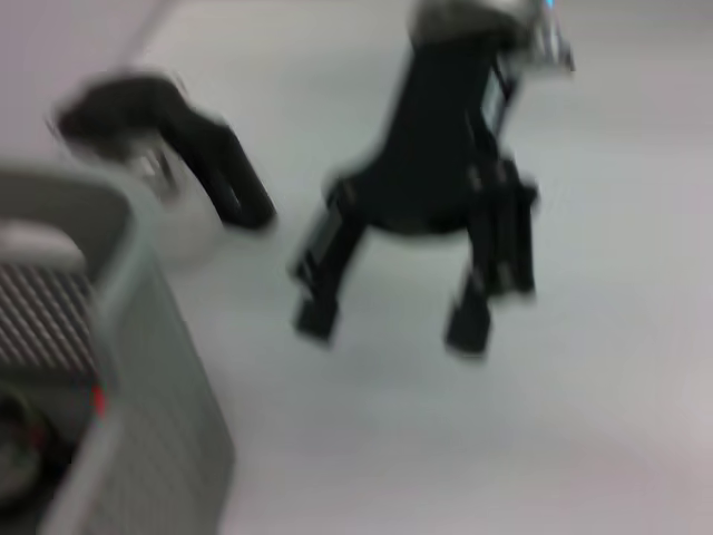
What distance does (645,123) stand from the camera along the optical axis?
0.58m

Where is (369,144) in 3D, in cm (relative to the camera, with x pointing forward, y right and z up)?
(59.9, 1.8, 11.3)

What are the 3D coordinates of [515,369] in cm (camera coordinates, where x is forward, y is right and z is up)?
(42.2, 10.3, -6.1)

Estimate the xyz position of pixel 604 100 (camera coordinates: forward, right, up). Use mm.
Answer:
(604, 225, 151)

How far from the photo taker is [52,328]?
37.4 cm

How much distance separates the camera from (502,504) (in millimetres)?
365

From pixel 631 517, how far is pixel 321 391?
18.6cm

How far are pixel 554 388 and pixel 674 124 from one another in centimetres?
29.2

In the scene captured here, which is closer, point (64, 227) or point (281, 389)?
point (64, 227)

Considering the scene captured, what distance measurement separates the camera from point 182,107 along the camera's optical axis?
449 mm

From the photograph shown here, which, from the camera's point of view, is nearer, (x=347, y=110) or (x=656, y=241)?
(x=656, y=241)

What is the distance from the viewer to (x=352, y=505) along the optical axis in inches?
14.70

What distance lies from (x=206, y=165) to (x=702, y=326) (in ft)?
1.08

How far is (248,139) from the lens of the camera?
625 millimetres

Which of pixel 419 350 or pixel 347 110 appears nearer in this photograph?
pixel 419 350

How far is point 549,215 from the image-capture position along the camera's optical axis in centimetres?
51.1

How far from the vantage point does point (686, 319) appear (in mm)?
433

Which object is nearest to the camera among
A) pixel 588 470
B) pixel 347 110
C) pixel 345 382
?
pixel 588 470

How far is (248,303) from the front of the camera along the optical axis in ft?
1.59

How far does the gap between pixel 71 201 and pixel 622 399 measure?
0.32m

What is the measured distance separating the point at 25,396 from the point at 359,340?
210 millimetres

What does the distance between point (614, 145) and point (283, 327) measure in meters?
0.31

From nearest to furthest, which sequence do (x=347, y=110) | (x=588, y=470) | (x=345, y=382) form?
(x=588, y=470) → (x=345, y=382) → (x=347, y=110)
